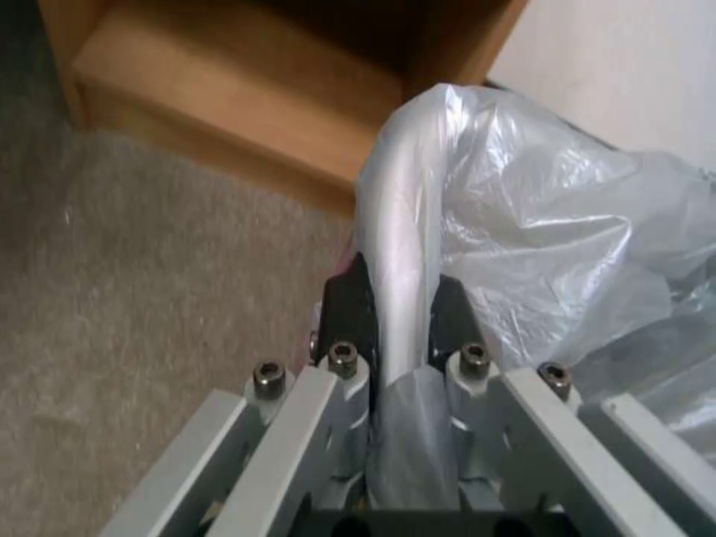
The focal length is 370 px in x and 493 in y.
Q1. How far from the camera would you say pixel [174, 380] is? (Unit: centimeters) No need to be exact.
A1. 35cm.

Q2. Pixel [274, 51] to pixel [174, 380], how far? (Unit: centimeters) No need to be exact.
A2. 33cm.

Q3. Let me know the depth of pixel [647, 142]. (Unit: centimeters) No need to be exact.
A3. 72cm.

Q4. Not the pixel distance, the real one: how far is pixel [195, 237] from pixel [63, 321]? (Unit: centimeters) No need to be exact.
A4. 13cm.

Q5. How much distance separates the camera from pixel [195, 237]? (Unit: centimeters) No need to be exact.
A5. 41cm.

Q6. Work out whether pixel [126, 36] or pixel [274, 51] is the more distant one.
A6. Pixel [274, 51].

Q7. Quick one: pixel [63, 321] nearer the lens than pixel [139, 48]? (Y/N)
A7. Y.

